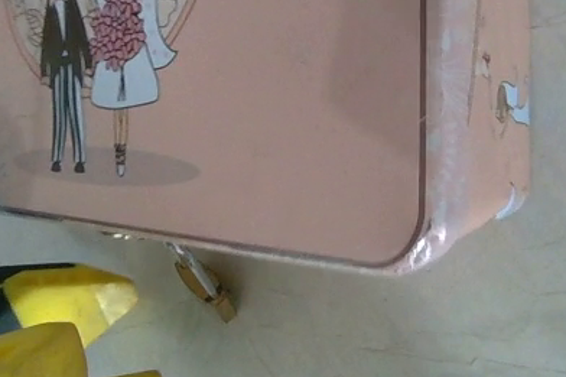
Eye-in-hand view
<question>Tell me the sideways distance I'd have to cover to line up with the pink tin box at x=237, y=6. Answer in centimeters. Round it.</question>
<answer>Left by 2 cm</answer>
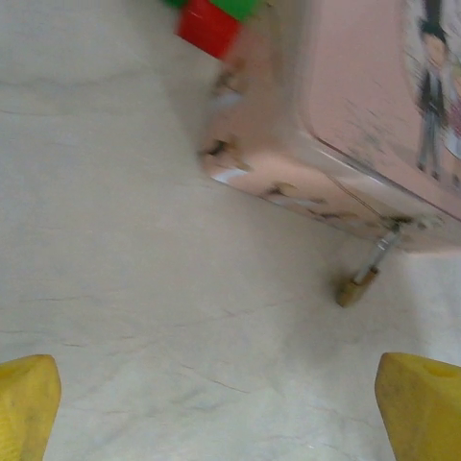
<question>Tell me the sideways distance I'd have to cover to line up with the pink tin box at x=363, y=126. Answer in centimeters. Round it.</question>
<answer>Right by 7 cm</answer>
